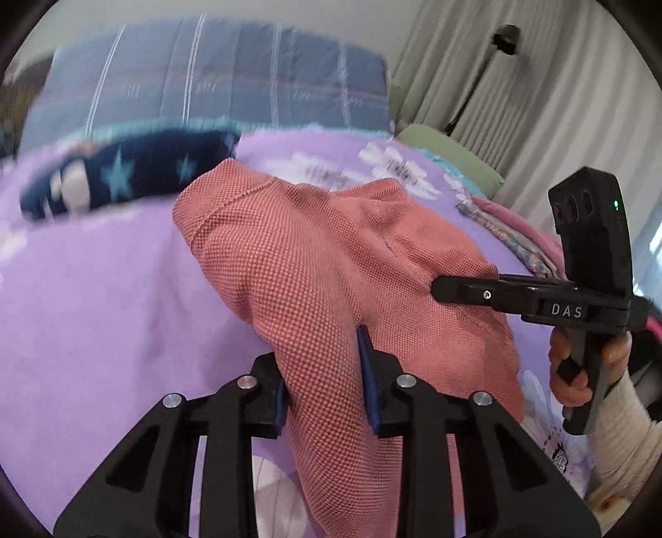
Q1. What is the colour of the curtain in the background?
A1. White or pale grey

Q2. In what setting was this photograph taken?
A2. The photograph was taken indoors, in what appears to be a bedroom.

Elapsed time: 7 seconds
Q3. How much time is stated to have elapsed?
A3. The stated elapsed time is 7 seconds.

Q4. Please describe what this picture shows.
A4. A black gripper holds up a textured salmon-pink cloth item above a bed, while a hand at the right operates another black gripper device that is also at the cloth.

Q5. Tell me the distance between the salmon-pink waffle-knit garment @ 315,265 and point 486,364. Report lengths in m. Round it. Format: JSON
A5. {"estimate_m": 0.14}

